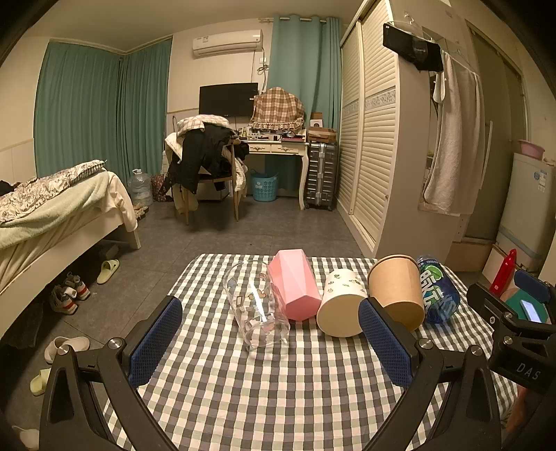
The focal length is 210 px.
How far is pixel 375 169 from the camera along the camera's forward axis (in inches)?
51.44

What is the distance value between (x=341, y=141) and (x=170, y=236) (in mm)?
1999

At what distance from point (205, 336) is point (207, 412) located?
10.5 cm

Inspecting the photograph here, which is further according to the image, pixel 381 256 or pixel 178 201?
pixel 178 201

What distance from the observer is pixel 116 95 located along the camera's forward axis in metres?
2.099

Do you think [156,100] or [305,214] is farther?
[156,100]

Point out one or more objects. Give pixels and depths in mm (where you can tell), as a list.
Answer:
- bed (59, 212)
- blue cut bottle cup (435, 295): 228 mm
- pink faceted cup (294, 290): 263 mm
- clear glass (255, 304)
- checked table (278, 389): 183 mm
- brown paper cup (395, 290): 225 mm

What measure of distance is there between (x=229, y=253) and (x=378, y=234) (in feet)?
3.090

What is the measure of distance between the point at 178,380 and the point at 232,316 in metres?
0.120

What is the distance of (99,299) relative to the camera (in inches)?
34.39

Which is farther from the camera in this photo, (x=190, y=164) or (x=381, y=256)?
(x=190, y=164)

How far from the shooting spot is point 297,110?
2.081 meters

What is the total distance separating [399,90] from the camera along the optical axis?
29.19 inches

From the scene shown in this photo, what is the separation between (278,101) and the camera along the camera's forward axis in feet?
6.741

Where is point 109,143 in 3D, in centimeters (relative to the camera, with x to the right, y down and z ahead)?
(-244.0, -144.1, 234.3)

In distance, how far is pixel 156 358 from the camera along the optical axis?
0.073 meters

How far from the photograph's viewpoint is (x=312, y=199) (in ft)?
7.193

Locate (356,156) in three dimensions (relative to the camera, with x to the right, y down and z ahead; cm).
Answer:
(72.4, -68.3, 161.0)
